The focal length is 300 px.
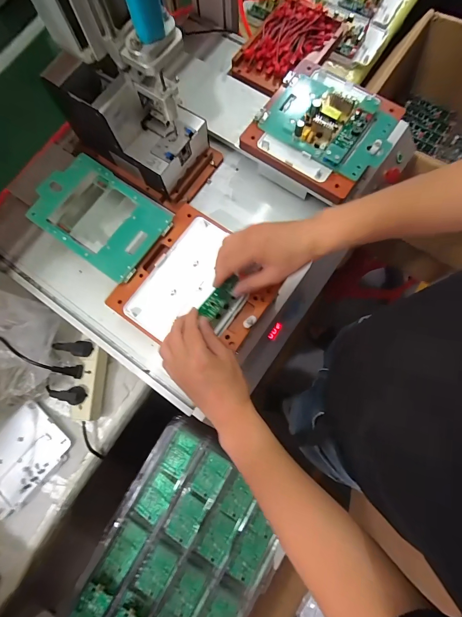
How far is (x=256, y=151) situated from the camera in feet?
1.626

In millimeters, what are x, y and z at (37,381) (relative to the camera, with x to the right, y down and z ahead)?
(-368, 139, 570)

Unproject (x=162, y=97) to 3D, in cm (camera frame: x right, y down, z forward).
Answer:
(-8.8, -27.1, 38.7)

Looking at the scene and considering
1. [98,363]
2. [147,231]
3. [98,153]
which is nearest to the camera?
[147,231]

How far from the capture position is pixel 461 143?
2.729ft

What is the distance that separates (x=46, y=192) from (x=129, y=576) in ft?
2.718

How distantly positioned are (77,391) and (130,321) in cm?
24.4

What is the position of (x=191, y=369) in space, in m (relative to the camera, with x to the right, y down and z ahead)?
(-0.046, 0.071, 0.349)

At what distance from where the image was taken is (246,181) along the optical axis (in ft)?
1.802

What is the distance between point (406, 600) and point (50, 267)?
62.8 cm

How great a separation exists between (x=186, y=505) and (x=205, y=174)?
73.0 centimetres

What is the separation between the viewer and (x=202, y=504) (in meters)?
0.706

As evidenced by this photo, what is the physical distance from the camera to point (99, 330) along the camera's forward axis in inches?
19.61

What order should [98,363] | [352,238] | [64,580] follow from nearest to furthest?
[352,238] → [98,363] → [64,580]

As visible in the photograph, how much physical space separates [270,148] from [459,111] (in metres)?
0.728

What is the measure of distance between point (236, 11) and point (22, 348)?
771mm

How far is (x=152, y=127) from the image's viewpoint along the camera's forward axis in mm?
486

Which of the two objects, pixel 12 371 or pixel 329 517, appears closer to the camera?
pixel 329 517

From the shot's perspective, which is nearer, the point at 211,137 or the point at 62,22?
the point at 62,22

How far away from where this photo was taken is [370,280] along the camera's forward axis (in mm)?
1375

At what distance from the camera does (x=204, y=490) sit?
71.6cm

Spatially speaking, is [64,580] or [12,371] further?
[64,580]

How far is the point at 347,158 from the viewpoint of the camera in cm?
47.8
